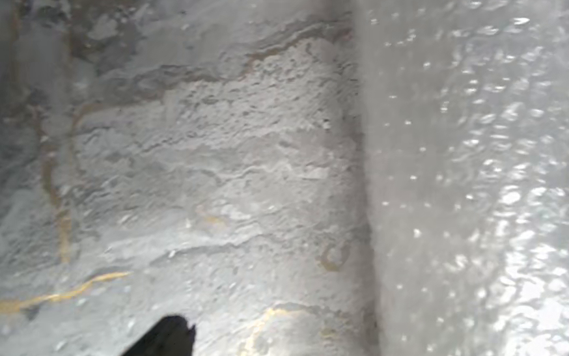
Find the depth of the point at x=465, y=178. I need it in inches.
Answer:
roughly 5.2 in
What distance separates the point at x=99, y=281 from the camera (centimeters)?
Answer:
roughly 15.7 cm
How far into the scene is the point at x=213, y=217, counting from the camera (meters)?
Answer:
roughly 0.170 m
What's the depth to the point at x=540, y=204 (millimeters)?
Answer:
roughly 128 mm
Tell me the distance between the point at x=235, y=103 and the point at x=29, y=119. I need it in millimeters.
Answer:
roughly 59 mm
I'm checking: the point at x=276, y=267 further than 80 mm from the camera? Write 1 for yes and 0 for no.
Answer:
1
